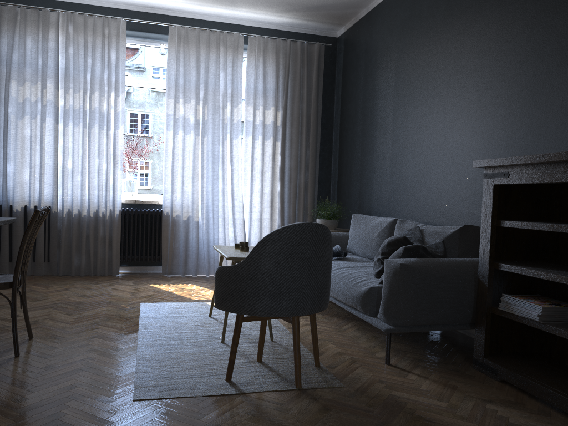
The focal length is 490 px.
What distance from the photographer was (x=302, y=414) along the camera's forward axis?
6.90ft

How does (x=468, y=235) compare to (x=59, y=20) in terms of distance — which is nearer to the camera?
(x=468, y=235)

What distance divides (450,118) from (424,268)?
156cm

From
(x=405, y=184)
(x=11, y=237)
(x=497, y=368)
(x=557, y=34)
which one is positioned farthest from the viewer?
(x=11, y=237)

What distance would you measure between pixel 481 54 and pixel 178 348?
283cm

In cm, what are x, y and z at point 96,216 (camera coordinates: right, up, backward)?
(-204, 5, -533)

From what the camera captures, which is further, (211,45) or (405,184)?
(211,45)

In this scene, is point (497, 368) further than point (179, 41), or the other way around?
point (179, 41)

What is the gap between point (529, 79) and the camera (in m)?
3.00

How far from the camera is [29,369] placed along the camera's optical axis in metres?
2.50

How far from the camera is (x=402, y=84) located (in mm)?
4506

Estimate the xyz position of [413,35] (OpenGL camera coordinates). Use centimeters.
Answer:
(114, 163, -434)

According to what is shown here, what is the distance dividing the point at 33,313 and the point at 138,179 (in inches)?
97.3

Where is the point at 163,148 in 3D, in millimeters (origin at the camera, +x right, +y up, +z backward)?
(-1435, 855, -5848)

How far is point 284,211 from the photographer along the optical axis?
230 inches

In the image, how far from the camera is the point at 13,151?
16.8ft

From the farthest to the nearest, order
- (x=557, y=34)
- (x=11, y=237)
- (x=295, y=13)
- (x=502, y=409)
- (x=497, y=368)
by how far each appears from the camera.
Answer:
(x=295, y=13)
(x=11, y=237)
(x=557, y=34)
(x=497, y=368)
(x=502, y=409)

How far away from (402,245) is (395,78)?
2.15 m

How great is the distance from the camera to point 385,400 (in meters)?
2.28

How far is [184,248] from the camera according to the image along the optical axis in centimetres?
554

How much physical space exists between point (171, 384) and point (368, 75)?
13.0ft

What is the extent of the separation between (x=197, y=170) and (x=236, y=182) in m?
0.46

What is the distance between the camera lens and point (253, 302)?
232cm
